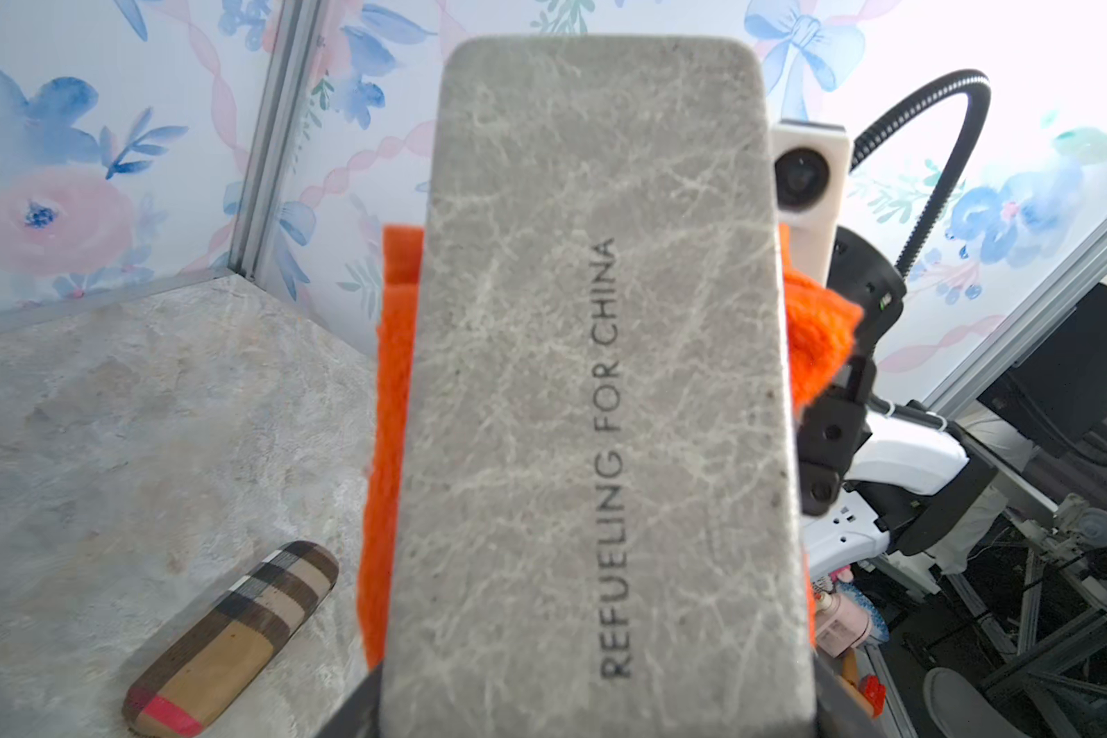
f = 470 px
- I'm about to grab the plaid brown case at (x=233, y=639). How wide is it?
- 6.2 cm
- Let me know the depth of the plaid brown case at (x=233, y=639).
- 35.4 cm
